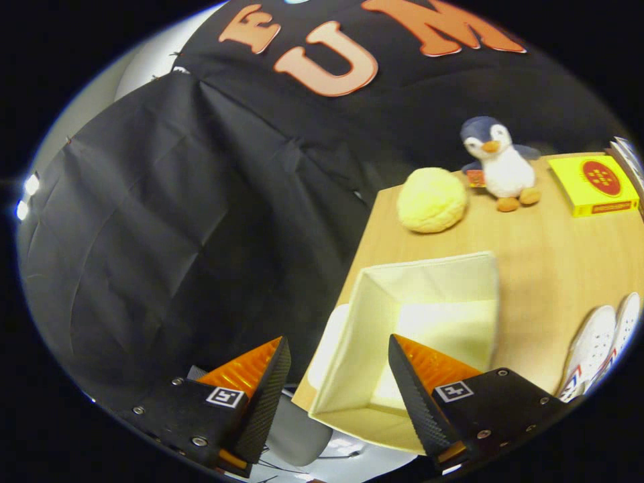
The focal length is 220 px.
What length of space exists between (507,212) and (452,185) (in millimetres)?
147

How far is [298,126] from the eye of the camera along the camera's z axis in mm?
853

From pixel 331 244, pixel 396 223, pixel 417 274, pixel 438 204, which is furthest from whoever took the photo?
pixel 331 244

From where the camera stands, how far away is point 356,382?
0.27m

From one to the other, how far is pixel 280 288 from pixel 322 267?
0.896ft

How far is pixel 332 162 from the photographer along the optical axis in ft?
3.14

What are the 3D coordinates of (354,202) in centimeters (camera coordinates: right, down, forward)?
(16.1, -22.7, 107.9)

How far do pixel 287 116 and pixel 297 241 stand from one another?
2.212 ft

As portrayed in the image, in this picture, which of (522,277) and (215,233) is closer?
(522,277)

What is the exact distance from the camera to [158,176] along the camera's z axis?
660 millimetres

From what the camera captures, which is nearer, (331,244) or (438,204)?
(438,204)

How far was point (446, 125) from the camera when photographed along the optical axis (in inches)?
20.60

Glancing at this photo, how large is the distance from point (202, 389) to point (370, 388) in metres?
0.34

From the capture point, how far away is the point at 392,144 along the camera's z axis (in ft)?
2.42

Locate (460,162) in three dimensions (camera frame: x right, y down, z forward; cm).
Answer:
(48.7, -33.4, 62.5)

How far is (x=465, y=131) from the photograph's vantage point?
1.048 ft

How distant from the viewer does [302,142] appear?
90.5cm
